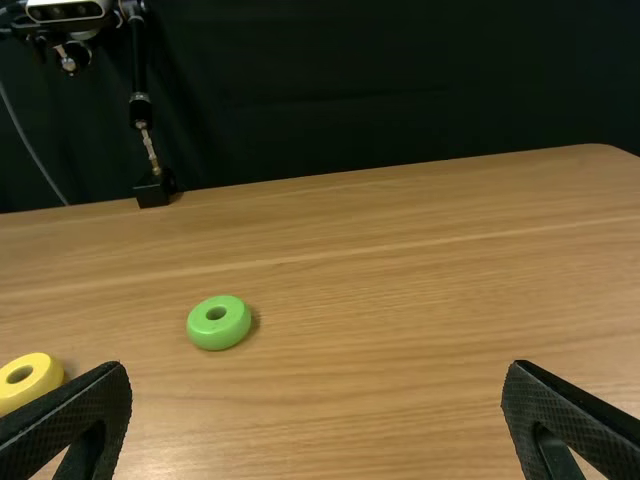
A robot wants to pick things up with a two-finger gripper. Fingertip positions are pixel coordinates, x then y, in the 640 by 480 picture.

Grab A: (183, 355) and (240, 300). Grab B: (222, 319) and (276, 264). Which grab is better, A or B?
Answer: A

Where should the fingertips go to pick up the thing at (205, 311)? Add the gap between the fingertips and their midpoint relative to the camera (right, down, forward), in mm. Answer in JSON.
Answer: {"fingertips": [[177, 343], [263, 313]], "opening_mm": 75, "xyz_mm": [-78, 74, 332]}

